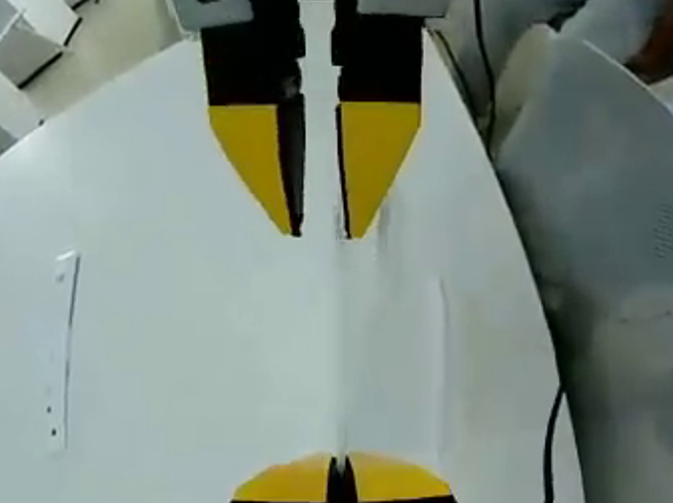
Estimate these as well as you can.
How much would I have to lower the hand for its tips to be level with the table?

I'd estimate 0.237 m.

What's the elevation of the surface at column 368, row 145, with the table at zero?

It's 0.275 m up.

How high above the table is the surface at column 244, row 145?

It's 0.281 m up.

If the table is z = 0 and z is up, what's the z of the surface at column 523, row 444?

It's 0.000 m up.

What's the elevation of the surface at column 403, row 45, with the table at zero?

Its height is 0.296 m.

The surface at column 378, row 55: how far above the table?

It's 0.295 m up.

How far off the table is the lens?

It's 0.363 m up.

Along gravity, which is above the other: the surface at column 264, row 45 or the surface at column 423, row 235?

The surface at column 264, row 45 is higher.

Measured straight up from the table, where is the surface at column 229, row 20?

Its height is 0.313 m.

